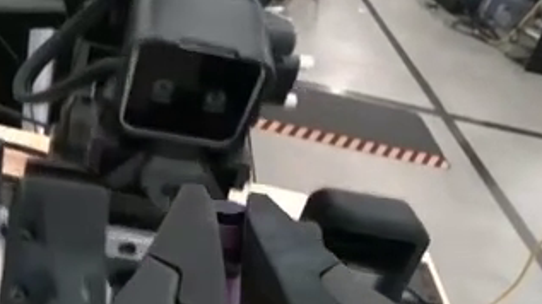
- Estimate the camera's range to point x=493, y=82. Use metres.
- I'd estimate 4.090 m.
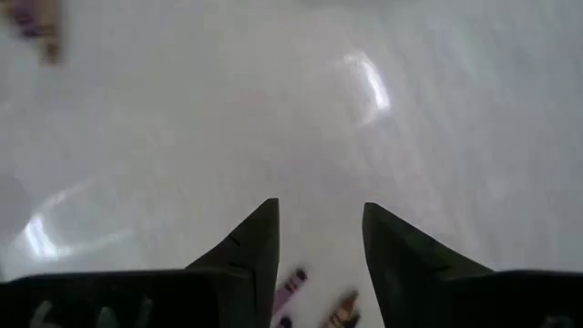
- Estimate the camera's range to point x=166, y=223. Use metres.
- I'd estimate 0.196 m.
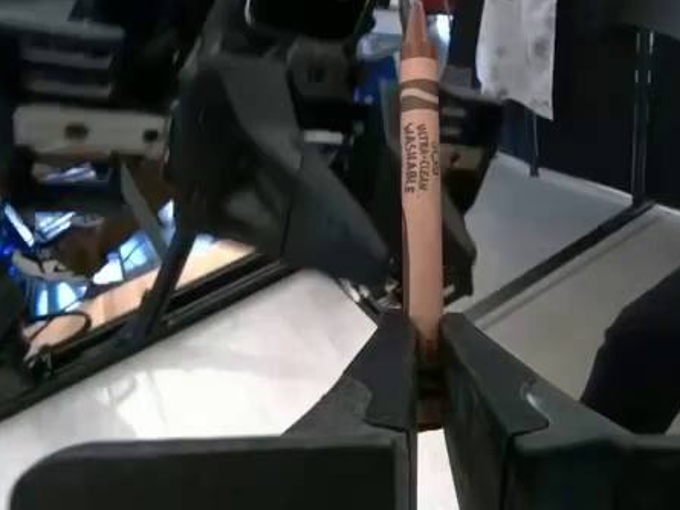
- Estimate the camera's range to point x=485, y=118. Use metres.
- I'd estimate 0.233 m.
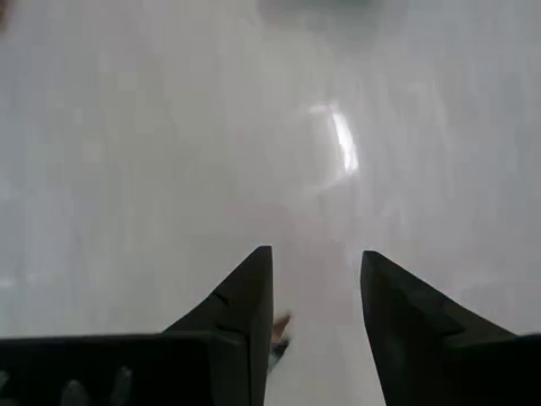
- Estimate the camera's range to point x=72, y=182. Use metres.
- I'd estimate 0.227 m.
